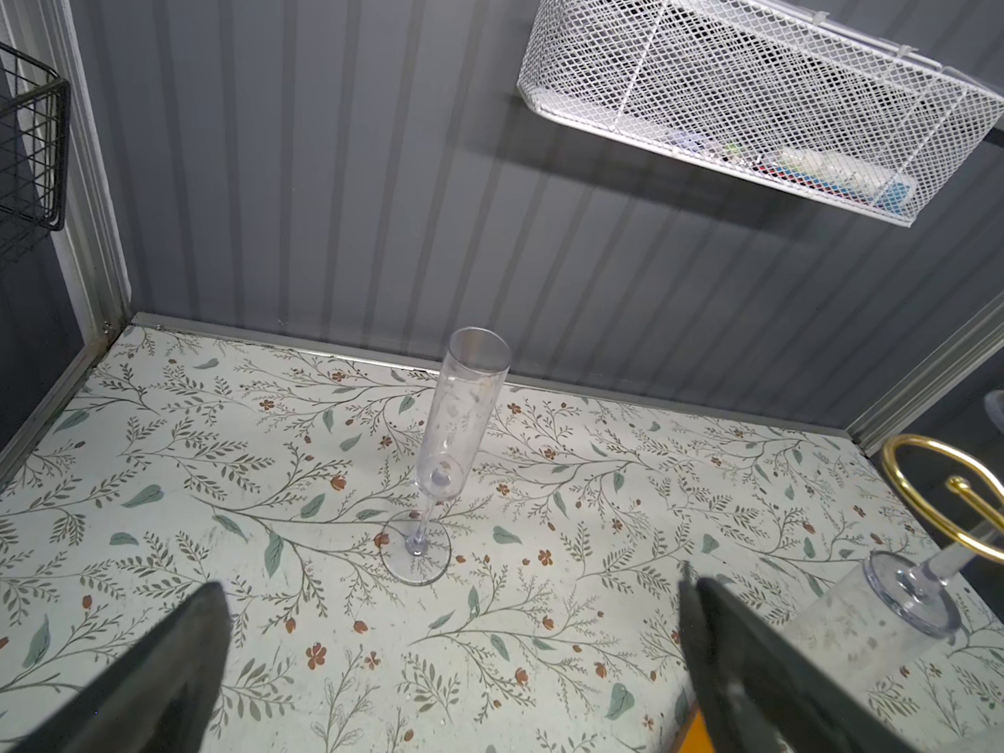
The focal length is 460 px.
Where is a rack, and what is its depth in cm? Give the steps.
Location: (672, 62)
Opposite edges: (538, 12), (968, 153)
Span in pixels = √((968 − 538)² + (153 − 12)²) = 453 px
Real span ≈ 39.7 cm
Depth = focal length × real span ÷ span in pixels = 460 × 39.7 ÷ 453 = 40.3 cm
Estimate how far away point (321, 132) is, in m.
0.489
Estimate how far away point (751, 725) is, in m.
0.077
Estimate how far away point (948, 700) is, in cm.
48.0
